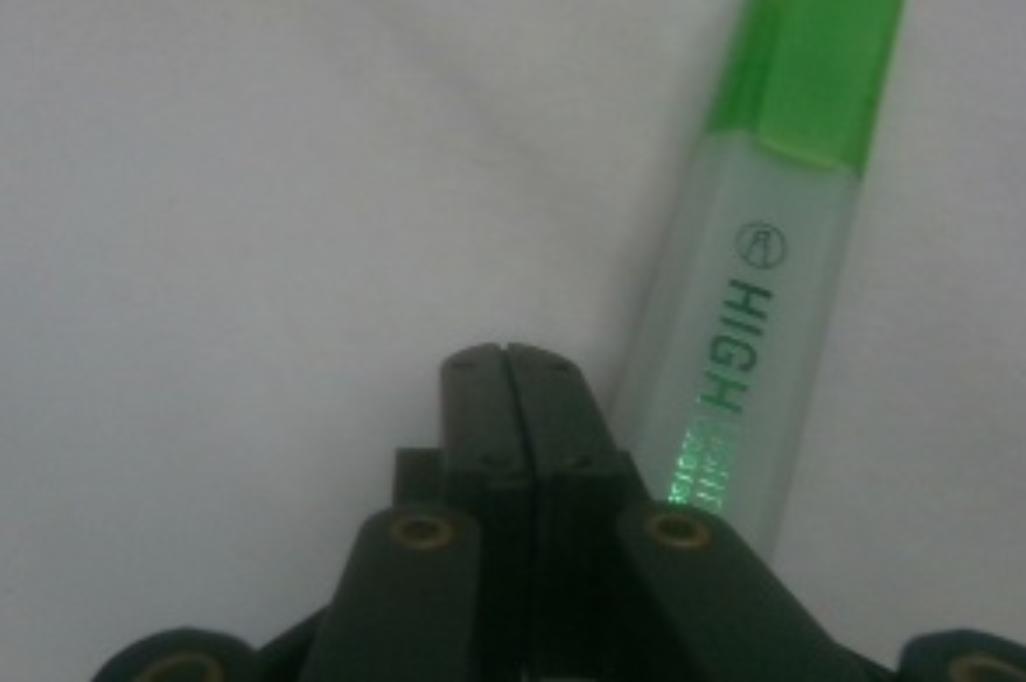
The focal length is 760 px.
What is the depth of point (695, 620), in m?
0.060
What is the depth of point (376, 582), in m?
0.065
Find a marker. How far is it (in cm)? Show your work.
Pixel: (719, 372)
Opposite edges: (677, 220), (837, 258)
Span in pixels = √((837 - 677)² + (258 - 220)²) = 164 px
Real span ≈ 2.4 cm
Depth = focal length × real span / span in pixels = 760 × 2.4 / 164 = 11.1 cm
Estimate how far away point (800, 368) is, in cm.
10.9
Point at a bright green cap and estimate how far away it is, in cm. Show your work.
Pixel: (814, 43)
Opposite edges: (742, 27), (885, 73)
Span in pixels = √((885 - 742)² + (73 - 27)²) = 150 px
Real span ≈ 2.2 cm
Depth = focal length × real span / span in pixels = 760 × 2.2 / 150 = 11.1 cm
